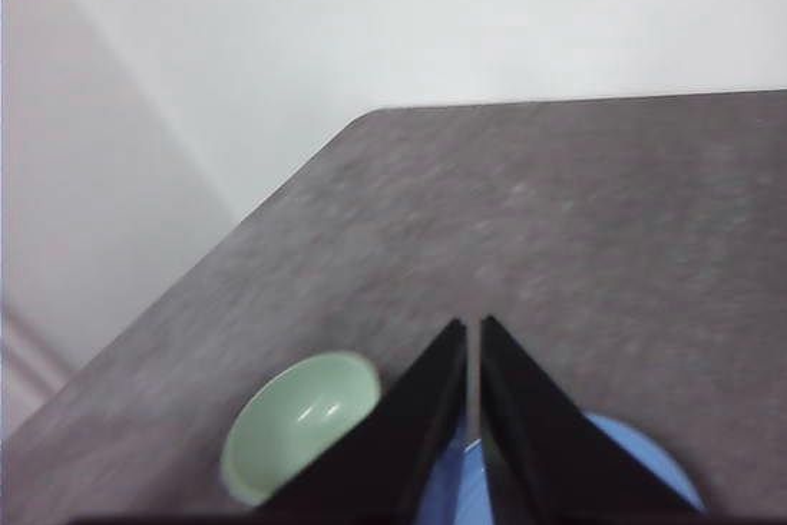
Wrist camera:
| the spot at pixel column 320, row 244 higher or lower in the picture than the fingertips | higher |
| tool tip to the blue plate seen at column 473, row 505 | 38.4 centimetres |
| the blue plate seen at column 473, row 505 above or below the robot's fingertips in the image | below |
